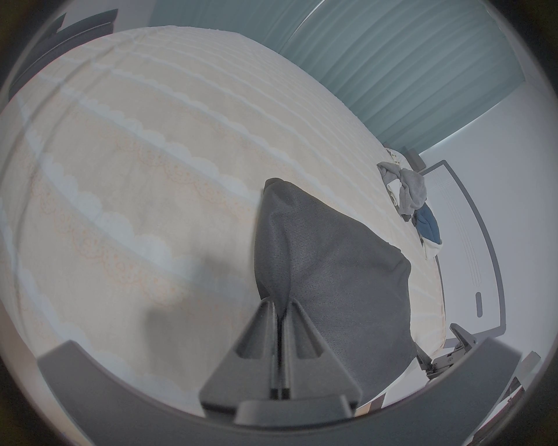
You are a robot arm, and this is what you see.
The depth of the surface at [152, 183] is 8.8 cm.
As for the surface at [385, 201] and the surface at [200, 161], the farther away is the surface at [385, 201].
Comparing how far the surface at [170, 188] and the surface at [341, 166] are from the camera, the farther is the surface at [341, 166].
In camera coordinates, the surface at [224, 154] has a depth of 13.2 cm.
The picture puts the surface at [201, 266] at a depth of 8.9 cm.
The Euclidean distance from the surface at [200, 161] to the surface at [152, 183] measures 4.5 cm.
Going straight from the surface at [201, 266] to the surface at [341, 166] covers 28.4 cm.
